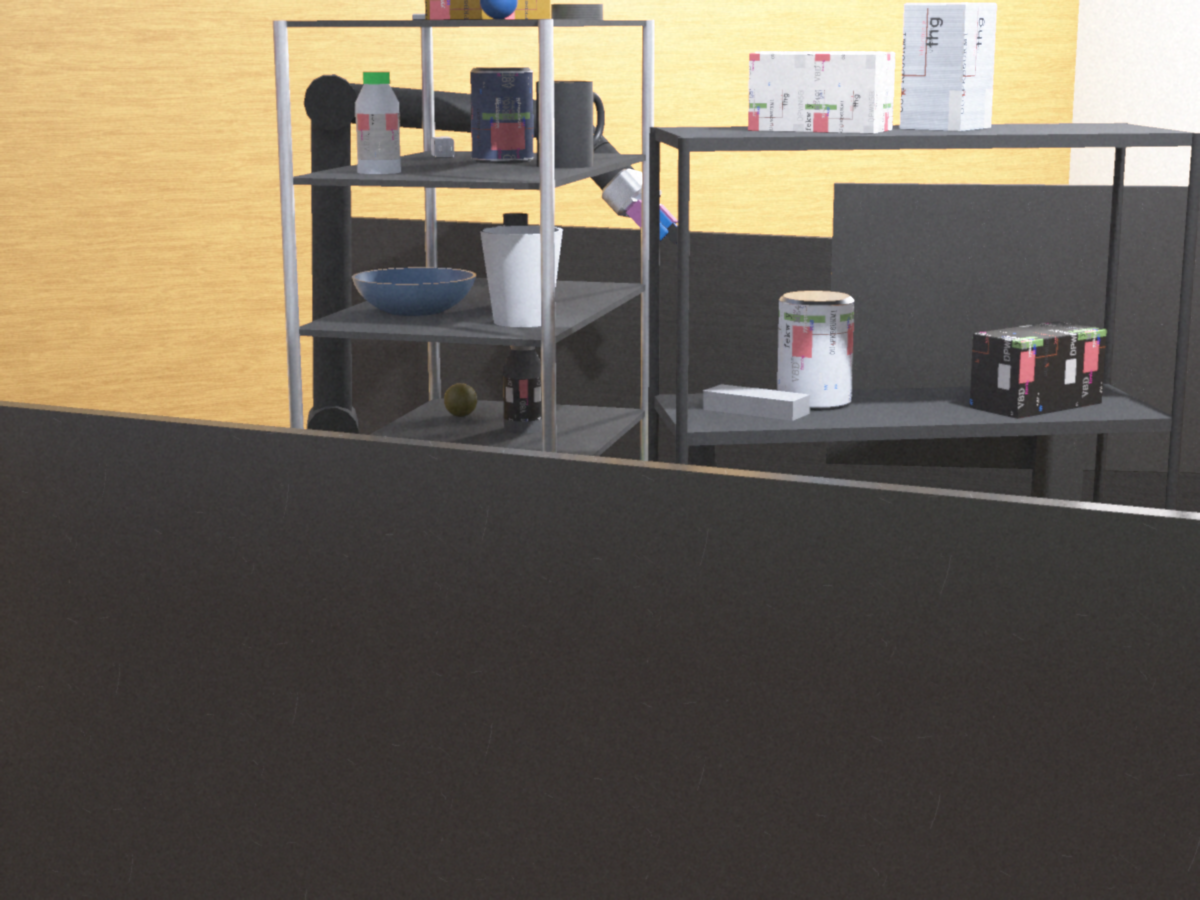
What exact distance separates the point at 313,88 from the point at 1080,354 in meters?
1.077

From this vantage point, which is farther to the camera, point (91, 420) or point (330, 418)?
point (330, 418)

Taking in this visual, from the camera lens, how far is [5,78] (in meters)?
4.225

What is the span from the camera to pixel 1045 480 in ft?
6.902

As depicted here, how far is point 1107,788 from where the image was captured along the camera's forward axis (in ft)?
4.807

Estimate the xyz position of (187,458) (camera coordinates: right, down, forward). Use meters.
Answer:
(-0.400, 0.008, 1.744)

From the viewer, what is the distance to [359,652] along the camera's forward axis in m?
1.716

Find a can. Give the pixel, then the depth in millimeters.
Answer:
[501,114], 2099 millimeters

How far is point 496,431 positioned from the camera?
87.15 inches

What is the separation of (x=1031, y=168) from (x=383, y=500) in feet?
14.028

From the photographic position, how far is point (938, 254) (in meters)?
2.085

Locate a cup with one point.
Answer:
(515, 273)

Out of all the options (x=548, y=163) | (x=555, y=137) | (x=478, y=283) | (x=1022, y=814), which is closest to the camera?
(x=1022, y=814)

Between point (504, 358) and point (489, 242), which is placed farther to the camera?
point (504, 358)

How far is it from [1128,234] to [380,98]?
2.821 ft

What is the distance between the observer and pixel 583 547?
5.250ft

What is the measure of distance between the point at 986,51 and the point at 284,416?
3.206m

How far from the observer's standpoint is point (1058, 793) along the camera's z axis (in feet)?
4.862

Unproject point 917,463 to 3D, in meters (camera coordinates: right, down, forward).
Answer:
(0.379, 0.016, 2.144)
